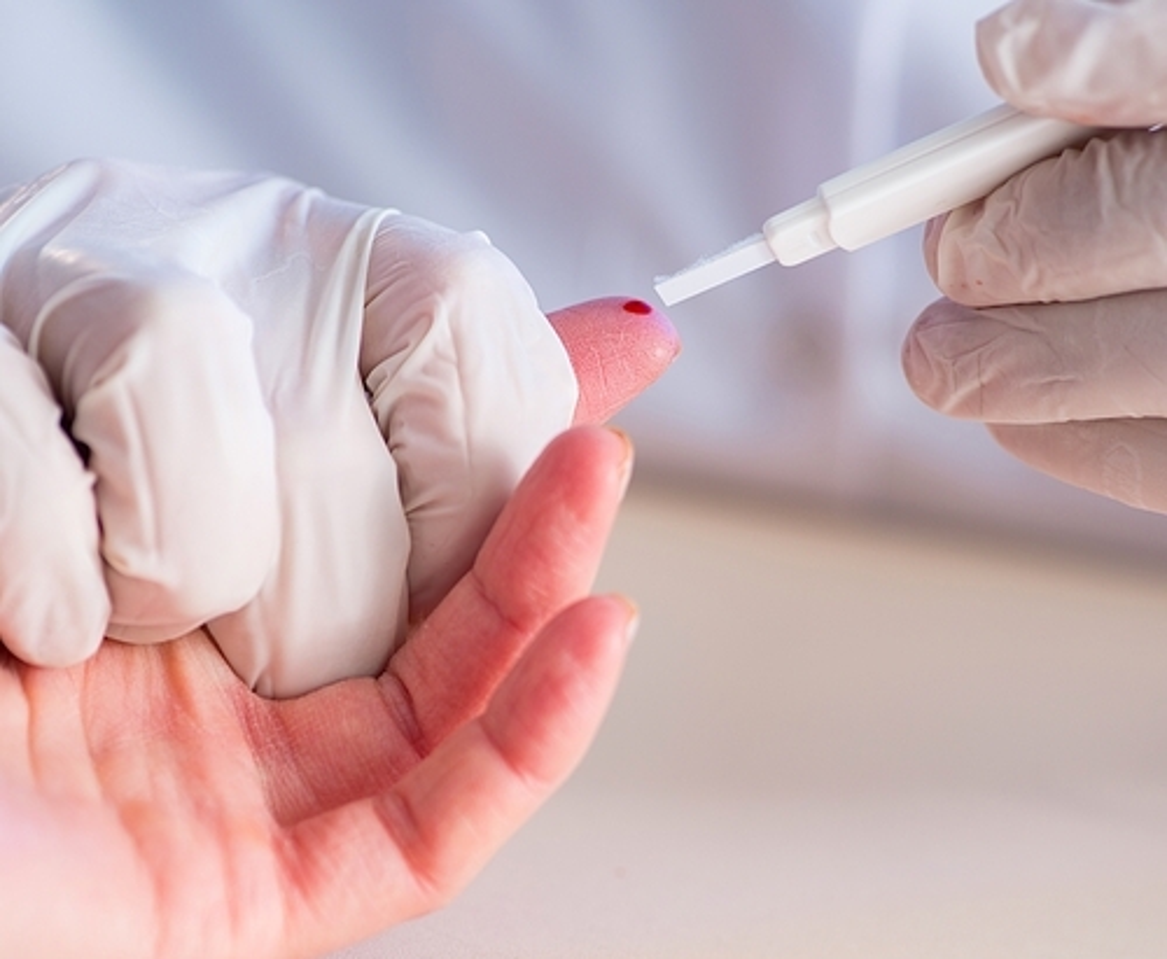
| gripper opening for the lancet device | 1 centimeter |
| camera range to the lancet device | 27 centimeters |
